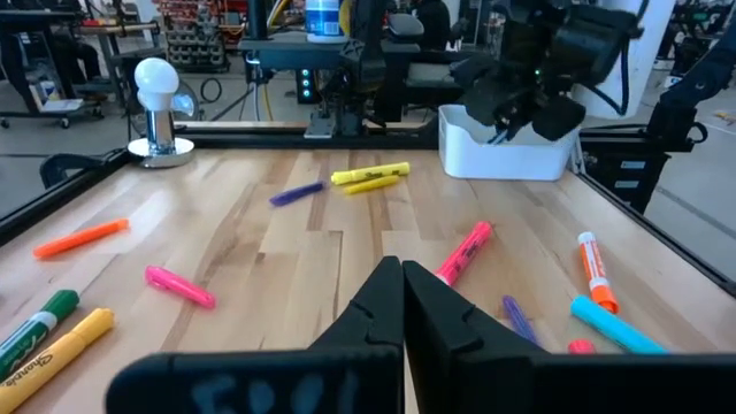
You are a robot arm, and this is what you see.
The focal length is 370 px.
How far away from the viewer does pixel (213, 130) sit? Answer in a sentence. The depth of pixel (213, 130) is 67.8 cm.
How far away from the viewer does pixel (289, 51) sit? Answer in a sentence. The depth of pixel (289, 51) is 89.9 cm.
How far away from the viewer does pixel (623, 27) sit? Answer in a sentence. The depth of pixel (623, 27) is 37.6 cm.
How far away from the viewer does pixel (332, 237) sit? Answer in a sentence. The depth of pixel (332, 237) is 41.0 cm.
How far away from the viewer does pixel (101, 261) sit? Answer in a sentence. The depth of pixel (101, 261) is 36.4 cm.
